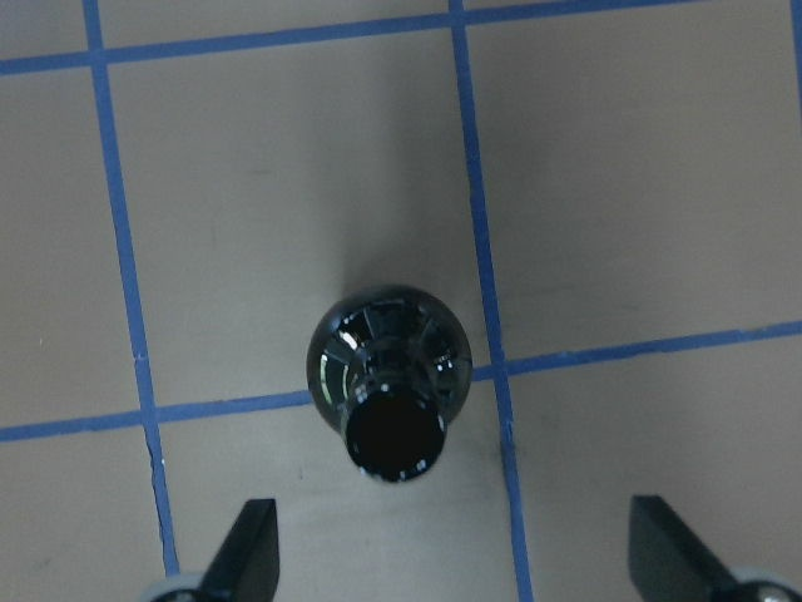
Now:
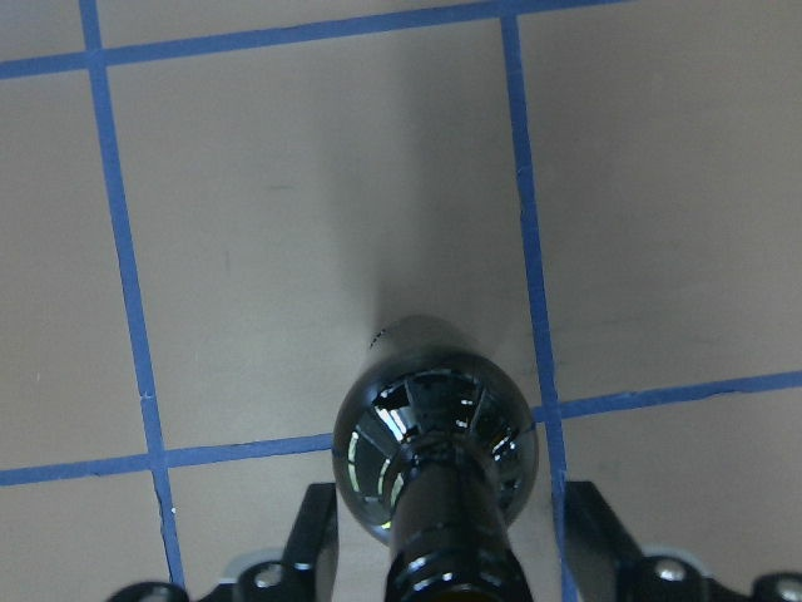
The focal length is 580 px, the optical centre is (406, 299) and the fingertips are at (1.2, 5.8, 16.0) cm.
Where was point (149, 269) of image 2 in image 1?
[143, 244]
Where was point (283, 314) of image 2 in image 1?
[263, 284]
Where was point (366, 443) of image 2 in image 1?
[332, 360]
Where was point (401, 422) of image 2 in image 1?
[359, 338]
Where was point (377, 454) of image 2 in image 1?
[339, 365]
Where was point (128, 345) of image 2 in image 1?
[123, 313]
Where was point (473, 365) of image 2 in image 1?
[423, 300]
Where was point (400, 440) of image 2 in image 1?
[355, 348]
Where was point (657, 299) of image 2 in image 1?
[588, 270]
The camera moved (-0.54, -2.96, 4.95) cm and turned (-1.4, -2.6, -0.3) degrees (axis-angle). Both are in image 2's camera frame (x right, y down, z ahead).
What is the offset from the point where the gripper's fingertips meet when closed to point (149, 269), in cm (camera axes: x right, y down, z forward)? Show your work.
In image 1: (143, 244)
Lens distortion: small
Without the rotation = (143, 244) rotated by (1.4, 2.6, 0.3) degrees = (174, 230)
Shift in y = 230 - 269 = -39 px
Pixels from centre = 230 - 299 = -69 px
Depth = (focal length * move down - pixels from centre * move ahead) / shift = (580 * (-2.96) - (-69) * 4.95) / (-39) = (-1716.8 - (-341.55)) / (-39) = -1375.25 / (-39) = 35.3 cm
Right of the camera = (x - centre x) * depth / focal length = (149 - 406) * 35.3 / 580 = -15.6 cm
Down from the camera = (y - centre y) * depth / focal length = (269 - 299) * 35.3 / 580 = -1.8 cm
From the fingertips = (right, down, depth) - fingertips = (-15.6, -1.8, 35.3) - (1.2, 5.8, 16.0) = (-16.8, -7.6, 19.3) cm
Between the fingers? no
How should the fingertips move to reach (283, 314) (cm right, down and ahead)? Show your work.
In image 1: (263, 284)
Lens distortion: small
Without the rotation = (263, 284) rotated by (1.4, 2.6, 0.3) degrees = (291, 269)
Shift in y = 269 - 314 = -45 px
Pixels from centre = 269 - 299 = -30 px
Depth = (focal length * move down - pixels from centre * move ahead) / shift = (580 * (-2.96) - (-30) * 4.95) / (-45) = (-1716.8 - (-148.5)) / (-45) = -1568.3 / (-45) = 34.9 cm
Right of the camera = (x - centre x) * depth / focal length = (283 - 406) * 34.9 / 580 = -7.4 cm
Down from the camera = (y - centre y) * depth / focal length = (314 - 299) * 34.9 / 580 = 0.9 cm
From the fingertips = (right, down, depth) - fingertips = (-7.4, 0.9, 34.9) - (1.2, 5.8, 16.0) = (-8.6, -4.9, 18.9) cm
Between the fingers? no
